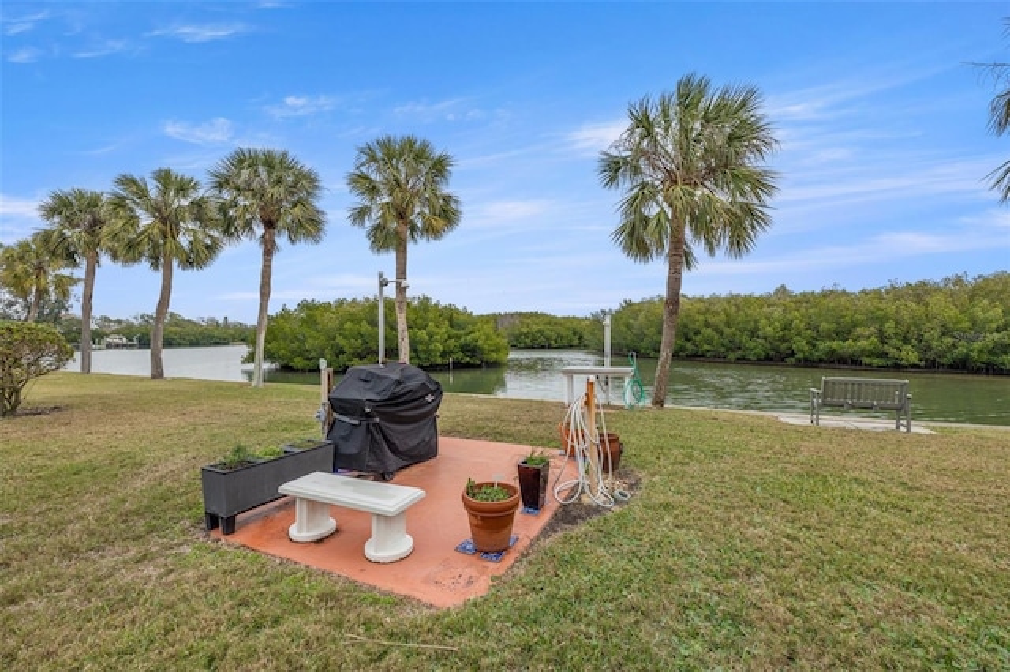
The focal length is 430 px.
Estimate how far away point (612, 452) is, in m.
4.082
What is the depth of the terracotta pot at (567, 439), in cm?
396.7
